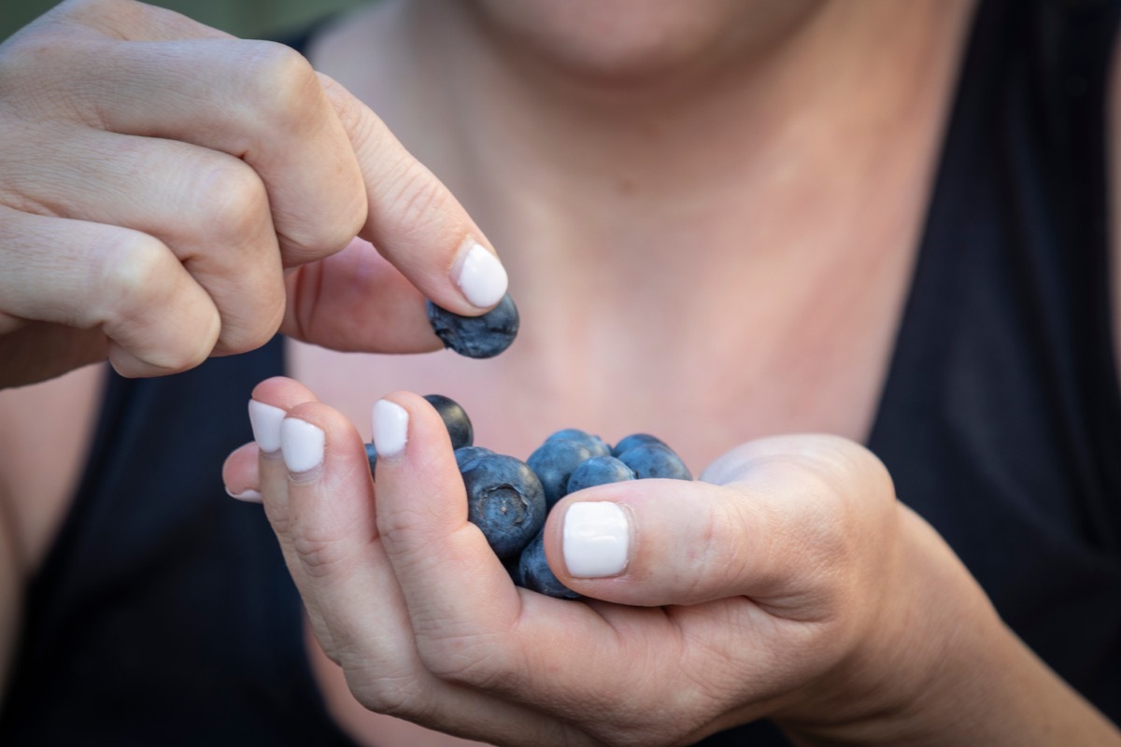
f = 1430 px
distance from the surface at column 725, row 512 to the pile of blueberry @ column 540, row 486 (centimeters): 4
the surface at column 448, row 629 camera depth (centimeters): 22
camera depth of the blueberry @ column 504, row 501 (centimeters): 23
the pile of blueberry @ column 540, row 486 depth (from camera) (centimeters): 24
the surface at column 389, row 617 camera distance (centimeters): 23
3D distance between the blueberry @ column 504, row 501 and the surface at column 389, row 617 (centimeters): 3
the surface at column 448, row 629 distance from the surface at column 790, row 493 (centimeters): 6
